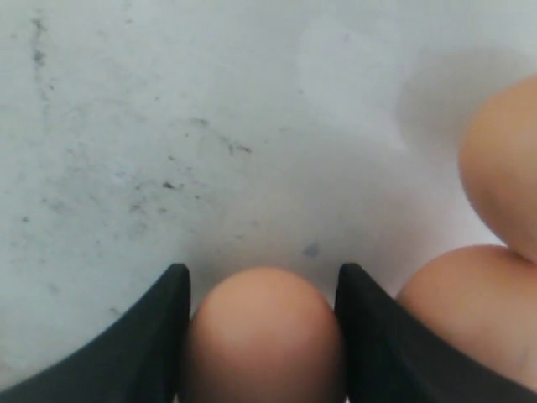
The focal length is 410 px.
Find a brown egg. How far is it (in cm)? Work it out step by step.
Pixel: (265, 340)
Edges: (188, 335), (341, 335)
Span in the image = 341 - 188 = 153 px
Real span ≈ 3.6 cm
Depth = focal length * real span / span in the image = 410 * 3.6 / 153 = 9.6 cm
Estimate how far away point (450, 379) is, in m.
0.067
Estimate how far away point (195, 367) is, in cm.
9.3
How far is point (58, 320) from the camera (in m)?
0.125
